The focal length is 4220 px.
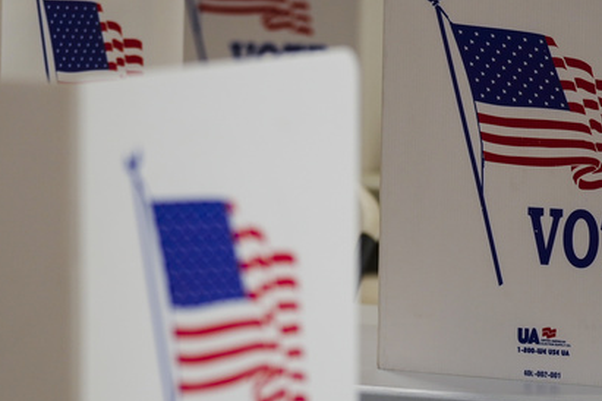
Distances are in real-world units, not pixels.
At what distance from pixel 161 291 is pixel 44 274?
99 millimetres

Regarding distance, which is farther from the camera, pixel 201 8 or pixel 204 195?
pixel 201 8

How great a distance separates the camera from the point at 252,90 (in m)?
2.30

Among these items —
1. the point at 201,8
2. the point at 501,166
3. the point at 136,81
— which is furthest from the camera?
the point at 201,8

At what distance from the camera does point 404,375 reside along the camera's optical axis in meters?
4.24

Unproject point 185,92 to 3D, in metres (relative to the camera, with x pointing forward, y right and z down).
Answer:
(2.22, -0.06, -0.06)

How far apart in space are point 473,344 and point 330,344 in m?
1.76

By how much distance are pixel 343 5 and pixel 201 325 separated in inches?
195

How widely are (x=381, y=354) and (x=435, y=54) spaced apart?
14.4 inches

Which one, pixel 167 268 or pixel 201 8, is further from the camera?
pixel 201 8

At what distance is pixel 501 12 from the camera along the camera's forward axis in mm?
4024

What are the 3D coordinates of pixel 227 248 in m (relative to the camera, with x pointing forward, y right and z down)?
(2.30, -0.04, 0.03)

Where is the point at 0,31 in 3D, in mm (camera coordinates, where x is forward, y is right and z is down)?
(4746, -338, -190)

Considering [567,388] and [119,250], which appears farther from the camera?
[567,388]

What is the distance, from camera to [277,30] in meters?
7.21

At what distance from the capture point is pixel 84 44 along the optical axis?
16.1ft

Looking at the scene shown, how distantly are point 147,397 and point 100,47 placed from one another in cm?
272

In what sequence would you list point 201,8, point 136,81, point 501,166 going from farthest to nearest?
1. point 201,8
2. point 501,166
3. point 136,81

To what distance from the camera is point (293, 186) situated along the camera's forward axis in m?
2.36

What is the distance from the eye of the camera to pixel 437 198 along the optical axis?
163 inches

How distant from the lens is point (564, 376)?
4.12 m

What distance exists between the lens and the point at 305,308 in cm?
241

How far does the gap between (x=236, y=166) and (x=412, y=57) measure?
1844mm
